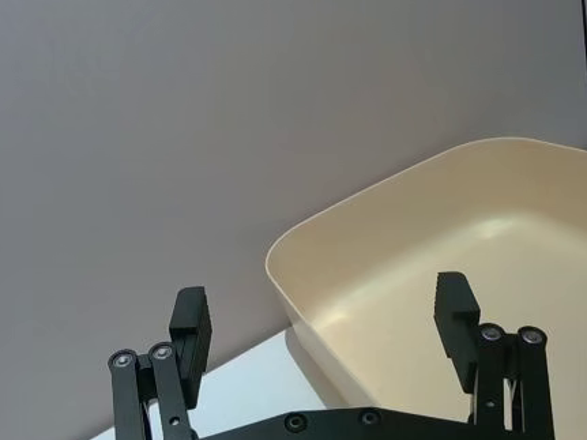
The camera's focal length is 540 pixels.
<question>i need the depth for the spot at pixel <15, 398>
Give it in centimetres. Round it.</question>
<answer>Roughly 36 cm.</answer>
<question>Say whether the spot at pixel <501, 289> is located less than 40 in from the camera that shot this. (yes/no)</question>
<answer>yes</answer>
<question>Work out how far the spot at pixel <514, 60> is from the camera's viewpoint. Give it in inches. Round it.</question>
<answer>Close to 19 in.</answer>
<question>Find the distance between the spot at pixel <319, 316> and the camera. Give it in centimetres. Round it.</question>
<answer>42 cm, roughly.</answer>
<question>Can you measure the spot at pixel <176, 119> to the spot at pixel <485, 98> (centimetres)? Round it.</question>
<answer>I'd say 29 cm.</answer>
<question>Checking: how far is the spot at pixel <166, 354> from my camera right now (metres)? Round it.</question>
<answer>About 0.16 m.</answer>
